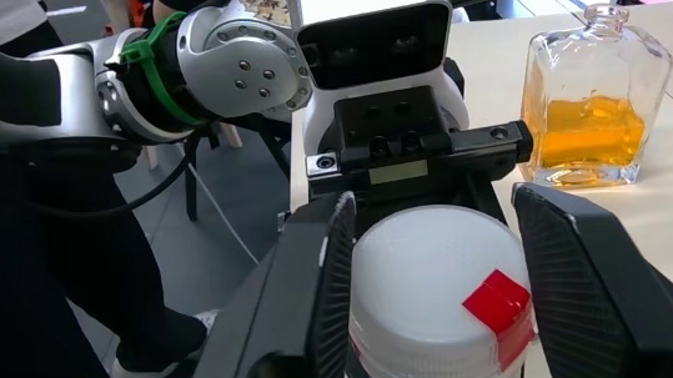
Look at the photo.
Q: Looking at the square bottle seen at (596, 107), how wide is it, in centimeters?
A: 9.9 cm
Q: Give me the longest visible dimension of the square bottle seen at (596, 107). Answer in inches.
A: 5.6 in
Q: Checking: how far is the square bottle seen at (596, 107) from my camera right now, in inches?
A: 14.3 in
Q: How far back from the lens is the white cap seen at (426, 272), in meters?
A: 0.097 m
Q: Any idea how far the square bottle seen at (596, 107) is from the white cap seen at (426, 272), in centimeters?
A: 31.0 cm
